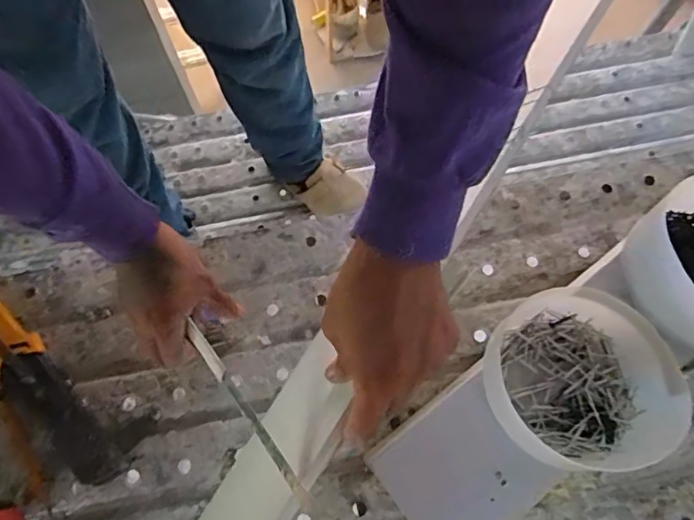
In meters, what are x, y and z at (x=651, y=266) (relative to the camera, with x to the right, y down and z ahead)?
(0.273, 0.006, 0.479)

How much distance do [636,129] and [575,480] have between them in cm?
86.7

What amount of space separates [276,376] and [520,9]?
39.7 centimetres

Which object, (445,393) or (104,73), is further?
(104,73)

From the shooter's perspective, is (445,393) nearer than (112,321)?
Yes

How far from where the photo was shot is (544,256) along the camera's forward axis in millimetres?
573

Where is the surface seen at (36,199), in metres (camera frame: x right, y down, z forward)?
(-0.227, -0.044, 0.375)

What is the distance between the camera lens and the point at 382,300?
12.74 inches

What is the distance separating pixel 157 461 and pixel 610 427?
423 mm

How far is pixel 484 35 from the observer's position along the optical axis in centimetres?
27.3

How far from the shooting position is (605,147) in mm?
1114

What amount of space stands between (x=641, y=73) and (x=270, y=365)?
1087mm

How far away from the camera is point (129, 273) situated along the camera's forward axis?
18.01 inches

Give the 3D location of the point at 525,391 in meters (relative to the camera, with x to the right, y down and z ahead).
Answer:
(0.167, 0.124, 0.497)

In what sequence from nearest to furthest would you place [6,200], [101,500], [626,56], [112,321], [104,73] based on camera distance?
1. [6,200]
2. [101,500]
3. [112,321]
4. [104,73]
5. [626,56]

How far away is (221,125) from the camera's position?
112.0 cm

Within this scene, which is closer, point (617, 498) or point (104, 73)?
point (617, 498)

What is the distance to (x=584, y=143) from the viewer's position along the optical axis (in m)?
1.135

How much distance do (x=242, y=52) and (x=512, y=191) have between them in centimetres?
38.1

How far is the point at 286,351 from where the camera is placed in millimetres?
543

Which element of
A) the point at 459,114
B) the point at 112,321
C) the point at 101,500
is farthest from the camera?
the point at 112,321

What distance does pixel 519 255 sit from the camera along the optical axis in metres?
0.582

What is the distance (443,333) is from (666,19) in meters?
1.412
